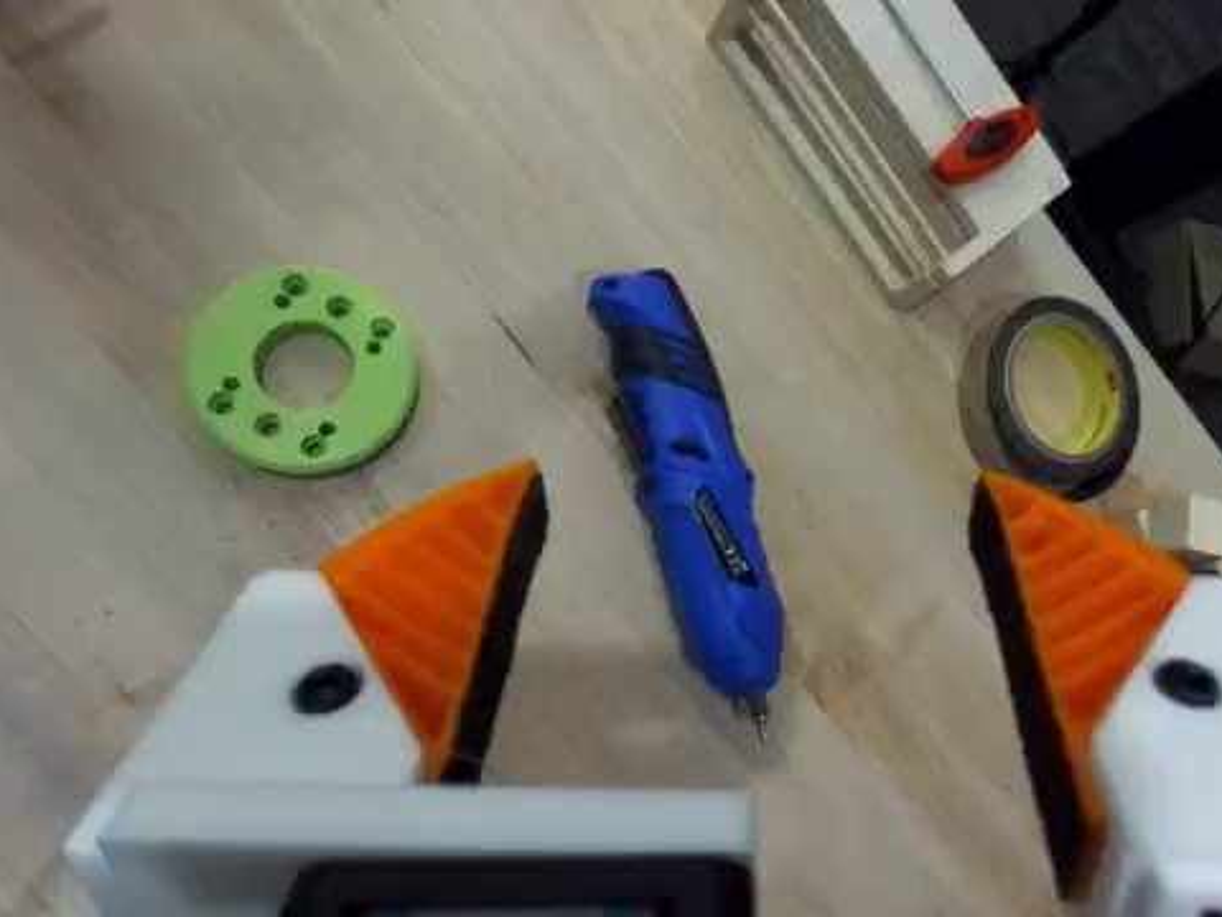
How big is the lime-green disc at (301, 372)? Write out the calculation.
Real size ≈ 8.8 cm
Edges: (301, 268), (301, 475)
Size in the image = 475 − 268 = 207 px
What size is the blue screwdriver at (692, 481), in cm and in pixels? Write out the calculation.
Real size ≈ 22.5 cm
Edges: (627, 272), (768, 725)
Size in the image = √((768 − 627)² + (725 − 272)²) = 474 px
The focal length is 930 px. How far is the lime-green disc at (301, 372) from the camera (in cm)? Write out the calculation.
Distance = focal length × real size / size in the image = 930 × 8.8 / 207 = 39.5 cm
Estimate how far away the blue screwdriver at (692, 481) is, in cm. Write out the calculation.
Distance = focal length × real size / size in the image = 930 × 22.5 / 474 = 44.1 cm
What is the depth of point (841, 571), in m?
0.481
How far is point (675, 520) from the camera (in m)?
0.416
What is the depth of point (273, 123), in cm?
41.6
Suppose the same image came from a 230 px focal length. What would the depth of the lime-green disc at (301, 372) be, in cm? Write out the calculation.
Distance = focal length × real size / size in the image = 230 × 8.8 / 207 = 9.8 cm
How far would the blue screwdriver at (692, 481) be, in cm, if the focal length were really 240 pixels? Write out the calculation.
Distance = focal length × real size / size in the image = 240 × 22.5 / 474 = 11.4 cm
